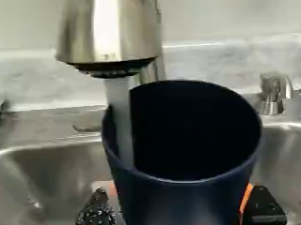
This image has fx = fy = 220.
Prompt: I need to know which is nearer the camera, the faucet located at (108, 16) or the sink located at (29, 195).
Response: The faucet

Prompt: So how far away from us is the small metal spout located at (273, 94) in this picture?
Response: Approximately 0.359 metres

